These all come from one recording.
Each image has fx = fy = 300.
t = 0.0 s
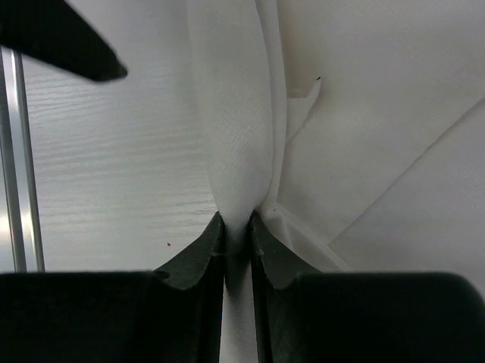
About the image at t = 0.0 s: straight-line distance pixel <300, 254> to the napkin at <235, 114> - 77 millimetres
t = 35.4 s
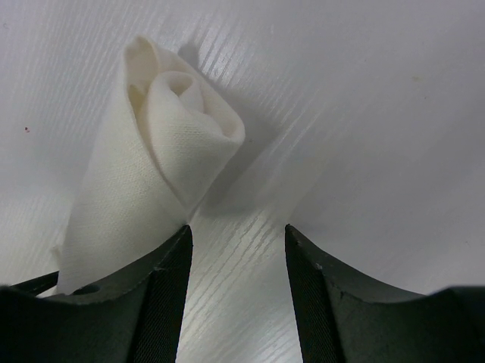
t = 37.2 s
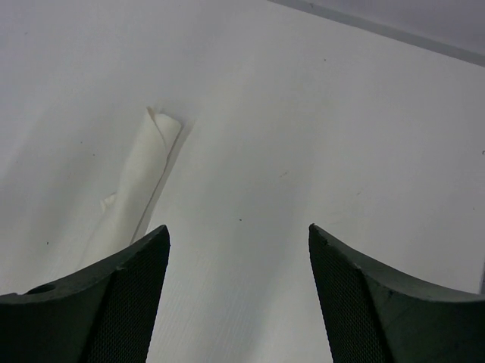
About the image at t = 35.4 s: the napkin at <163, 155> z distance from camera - 112 millimetres
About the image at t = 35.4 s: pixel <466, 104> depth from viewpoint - 115 millimetres
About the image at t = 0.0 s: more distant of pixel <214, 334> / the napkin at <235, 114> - The napkin at <235, 114>
